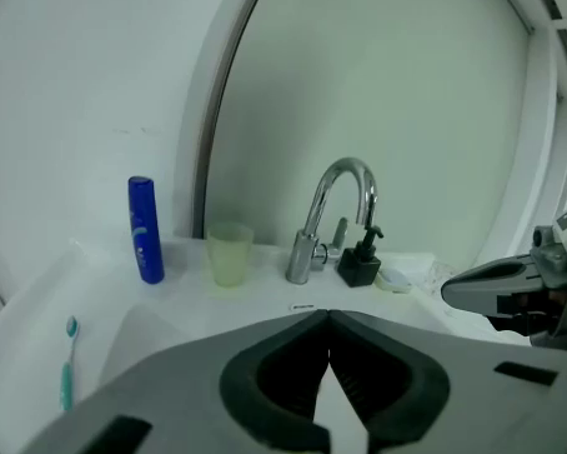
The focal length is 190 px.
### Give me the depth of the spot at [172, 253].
14.3 in

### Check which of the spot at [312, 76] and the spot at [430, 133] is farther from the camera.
the spot at [430, 133]

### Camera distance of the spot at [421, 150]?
20.0 in

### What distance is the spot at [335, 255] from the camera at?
14.8 in

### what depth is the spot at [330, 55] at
15.1 in

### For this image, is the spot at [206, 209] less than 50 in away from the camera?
yes

